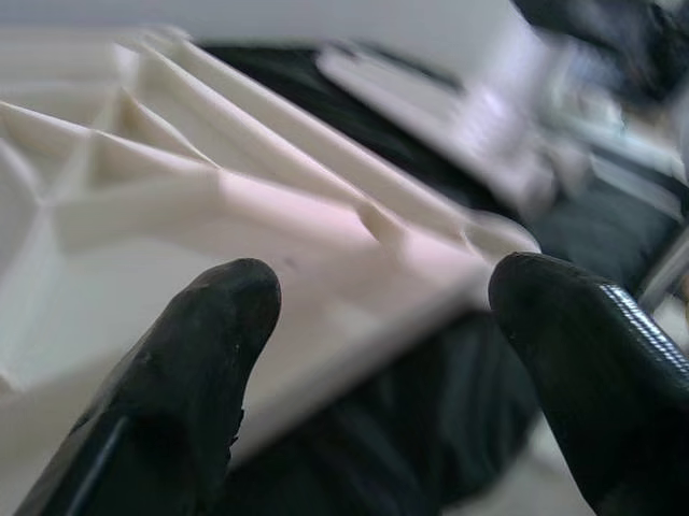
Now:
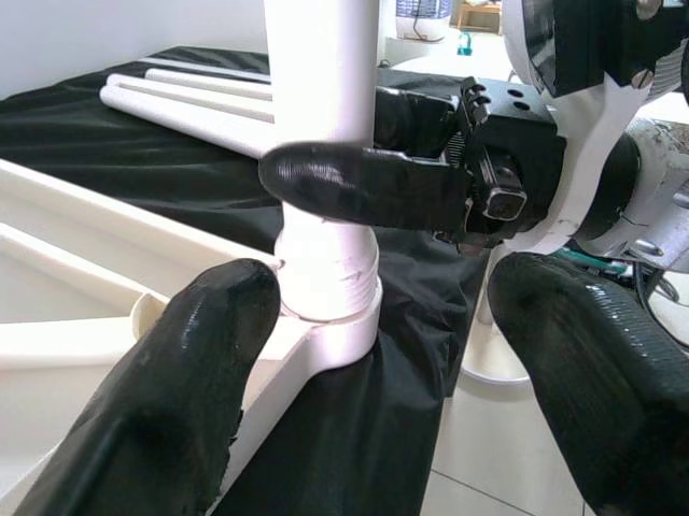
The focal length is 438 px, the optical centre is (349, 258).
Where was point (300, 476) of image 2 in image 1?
[472, 365]
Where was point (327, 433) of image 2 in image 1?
[492, 349]
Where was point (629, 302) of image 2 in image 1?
on the gripper
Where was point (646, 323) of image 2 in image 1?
on the gripper
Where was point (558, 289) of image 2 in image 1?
on the gripper
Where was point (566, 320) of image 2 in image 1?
on the gripper
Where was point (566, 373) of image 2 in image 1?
on the gripper
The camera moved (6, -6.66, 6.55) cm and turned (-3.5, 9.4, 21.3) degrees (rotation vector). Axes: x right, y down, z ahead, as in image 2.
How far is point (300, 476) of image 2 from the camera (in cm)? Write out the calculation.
In image 1: (472, 365)
Lens distortion: small
With the camera's turn undone = (472, 365) rotated by (3.5, -9.4, -21.3) degrees = (422, 298)
Shift in y = 298 - 476 = -178 px
Pixels from centre = 298 - 258 = 40 px
Depth = (focal length * move down - pixels from centre * move ahead) / shift = (438 * (-6.66) - 40 * 6.55) / (-178) = (-2917.08 - 262) / (-178) = -3179.08 / (-178) = 17.9 cm
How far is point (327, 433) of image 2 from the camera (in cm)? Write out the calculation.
In image 1: (492, 349)
Lens distortion: small
With the camera's turn undone = (492, 349) rotated by (3.5, -9.4, -21.3) degrees = (434, 276)
Shift in y = 276 - 433 = -157 px
Pixels from centre = 276 - 258 = 18 px
Depth = (focal length * move down - pixels from centre * move ahead) / shift = (438 * (-6.66) - 18 * 6.55) / (-157) = (-2917.08 - 117.9) / (-157) = -3034.98 / (-157) = 19.3 cm
